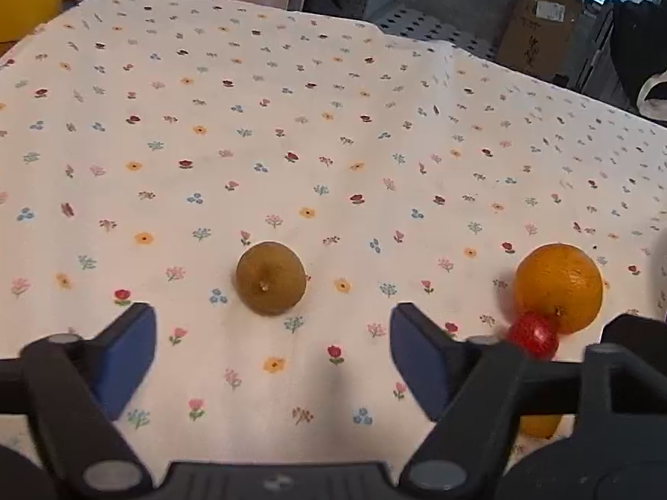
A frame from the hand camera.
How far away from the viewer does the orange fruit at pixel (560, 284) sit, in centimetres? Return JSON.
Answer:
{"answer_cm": 21.2}
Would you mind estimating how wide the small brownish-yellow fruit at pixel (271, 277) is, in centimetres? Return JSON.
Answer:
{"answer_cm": 2.7}
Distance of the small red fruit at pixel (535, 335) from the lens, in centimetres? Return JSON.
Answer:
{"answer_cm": 20.5}
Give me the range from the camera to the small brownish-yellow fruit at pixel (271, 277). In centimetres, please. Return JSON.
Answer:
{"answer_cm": 20.6}
